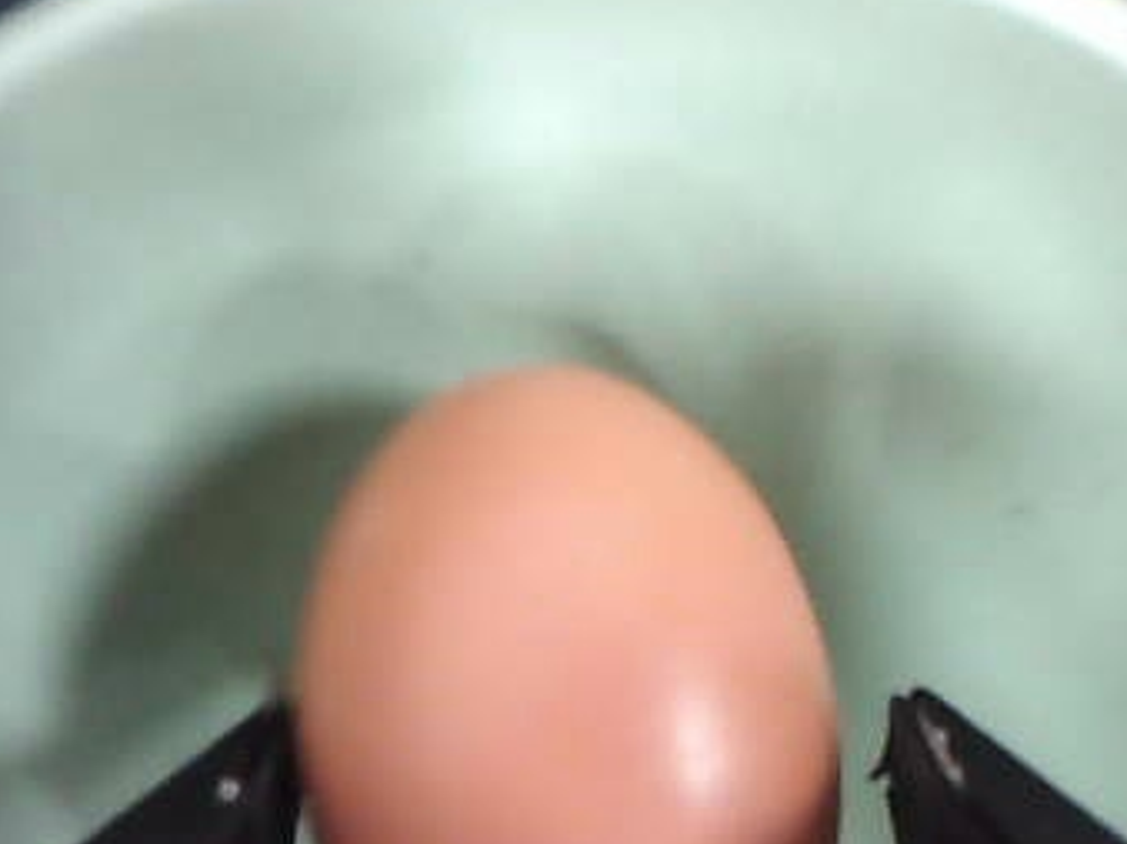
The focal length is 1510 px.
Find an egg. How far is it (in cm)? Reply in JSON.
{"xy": [565, 705], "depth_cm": 10.2}
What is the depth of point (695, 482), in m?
0.115
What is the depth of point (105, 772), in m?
0.135
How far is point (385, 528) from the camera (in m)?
0.112
